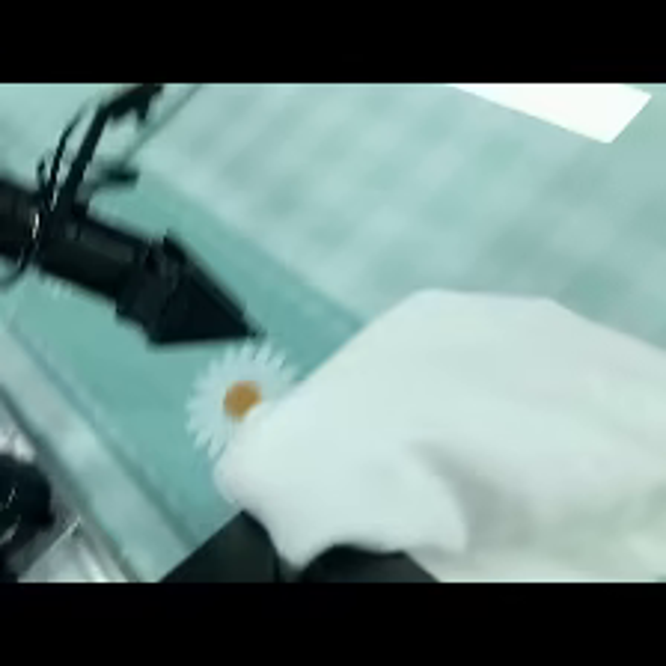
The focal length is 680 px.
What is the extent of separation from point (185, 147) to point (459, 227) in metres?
0.349

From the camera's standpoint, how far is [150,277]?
0.502m

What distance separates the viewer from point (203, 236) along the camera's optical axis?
71.9cm

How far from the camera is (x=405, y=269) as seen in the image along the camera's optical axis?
0.603 meters

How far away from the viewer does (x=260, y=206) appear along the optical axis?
0.700m

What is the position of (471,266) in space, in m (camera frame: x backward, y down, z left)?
(-0.578, -0.088, -0.154)

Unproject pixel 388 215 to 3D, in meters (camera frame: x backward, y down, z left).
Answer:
(-0.630, -0.143, -0.091)

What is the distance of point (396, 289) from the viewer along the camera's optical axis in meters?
0.600

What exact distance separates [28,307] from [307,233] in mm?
349

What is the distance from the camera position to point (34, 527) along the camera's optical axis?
2.023ft

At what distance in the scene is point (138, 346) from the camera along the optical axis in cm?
69.9

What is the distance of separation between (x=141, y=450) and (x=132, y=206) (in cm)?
29.9

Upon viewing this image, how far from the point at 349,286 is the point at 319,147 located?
171mm

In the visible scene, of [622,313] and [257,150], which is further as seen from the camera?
[257,150]

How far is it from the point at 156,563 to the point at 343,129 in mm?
456

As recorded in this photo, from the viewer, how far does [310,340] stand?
0.617 metres

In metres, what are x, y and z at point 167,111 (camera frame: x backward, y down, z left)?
(-0.815, -0.309, 0.145)

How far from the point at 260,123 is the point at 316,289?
0.751ft

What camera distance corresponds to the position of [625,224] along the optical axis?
21.16 inches

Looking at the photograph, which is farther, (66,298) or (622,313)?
(66,298)
